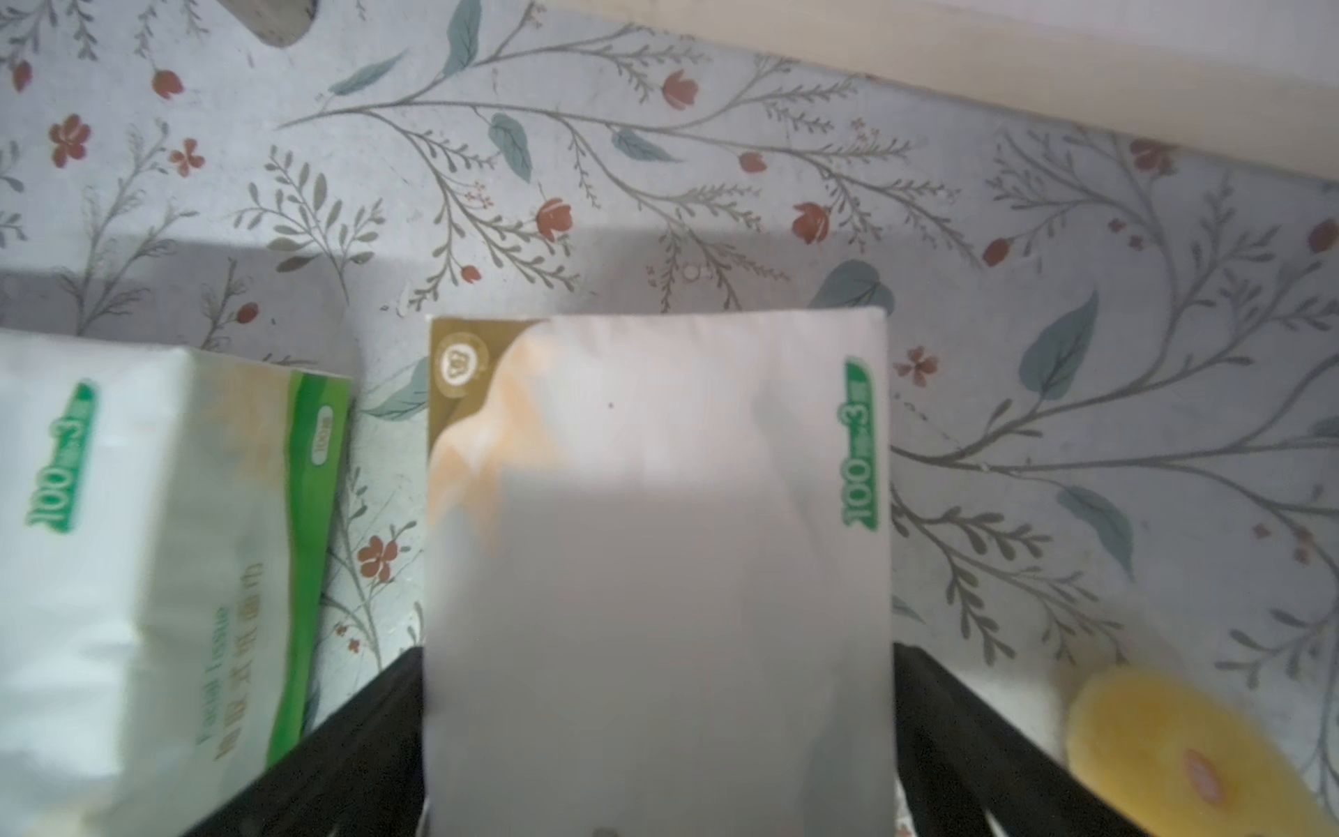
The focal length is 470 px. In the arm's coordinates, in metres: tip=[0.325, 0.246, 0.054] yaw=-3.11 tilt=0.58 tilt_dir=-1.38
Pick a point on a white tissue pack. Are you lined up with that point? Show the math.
White tissue pack: pixel (169, 455)
Spot straight below the gripper: (680, 614)
Offset right in the picture ≈ -0.104 m
Offset up in the picture ≈ 0.040 m
Picture right, in the arm's axes = (cos(yaw), sin(yaw)) = (cos(-3.11), sin(-3.11)) = (-1.000, -0.032)
Picture up, in the arm's axes = (-sin(yaw), cos(yaw)) = (0.032, -1.000)
Move = offset right × picture right + offset up × picture up = -0.104 × (-1.000, -0.032) + 0.040 × (0.032, -1.000) = (0.105, -0.037) m
Goal = tip + move = (0.325, 0.246) + (0.105, -0.037) = (0.430, 0.209) m
Distance to move = √(0.105² + (-0.037)²) = 0.111 m
Lined up (within 0.02 m)? 0.111 ≥ 0.02, so no
